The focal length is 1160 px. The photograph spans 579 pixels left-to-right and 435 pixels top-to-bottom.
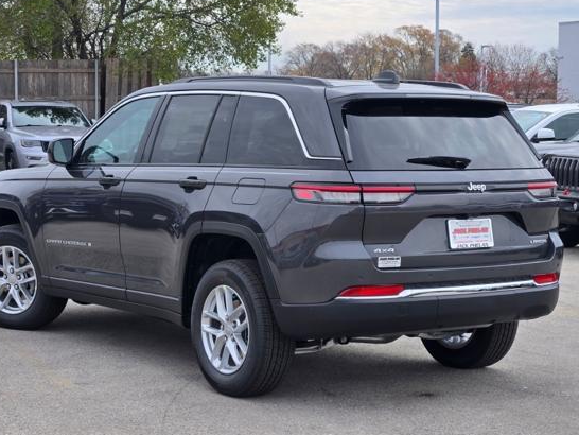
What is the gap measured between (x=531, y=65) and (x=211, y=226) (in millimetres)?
43284

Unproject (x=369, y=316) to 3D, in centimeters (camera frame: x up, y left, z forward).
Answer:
(-51, -42, 602)

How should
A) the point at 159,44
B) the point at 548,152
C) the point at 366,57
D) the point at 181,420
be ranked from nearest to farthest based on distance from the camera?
the point at 181,420 < the point at 548,152 < the point at 159,44 < the point at 366,57

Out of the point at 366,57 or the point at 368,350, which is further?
the point at 366,57

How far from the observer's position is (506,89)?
4316cm

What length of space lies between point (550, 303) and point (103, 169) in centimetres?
302

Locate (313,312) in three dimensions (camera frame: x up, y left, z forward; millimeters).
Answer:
(-494, -124, 6032)

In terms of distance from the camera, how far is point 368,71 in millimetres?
53359

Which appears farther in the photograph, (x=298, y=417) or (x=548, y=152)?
(x=548, y=152)

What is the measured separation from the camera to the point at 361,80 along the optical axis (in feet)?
23.3

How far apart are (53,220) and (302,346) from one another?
235cm

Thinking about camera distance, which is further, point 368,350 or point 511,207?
point 368,350

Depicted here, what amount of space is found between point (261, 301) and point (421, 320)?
86 cm

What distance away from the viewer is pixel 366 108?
634 centimetres

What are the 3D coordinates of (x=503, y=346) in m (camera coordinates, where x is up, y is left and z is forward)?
(-0.81, -1.34, 7.26)

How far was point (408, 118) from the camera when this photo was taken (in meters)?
6.42

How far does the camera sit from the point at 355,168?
6.03 meters

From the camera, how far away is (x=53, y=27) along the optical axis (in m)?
29.7

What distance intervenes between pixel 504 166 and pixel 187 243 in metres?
1.88

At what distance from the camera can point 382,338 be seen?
6.47 m

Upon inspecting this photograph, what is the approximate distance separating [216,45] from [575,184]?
17743mm

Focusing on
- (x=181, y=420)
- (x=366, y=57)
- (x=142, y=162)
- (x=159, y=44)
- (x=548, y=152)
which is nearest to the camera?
(x=181, y=420)

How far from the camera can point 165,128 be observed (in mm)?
7340
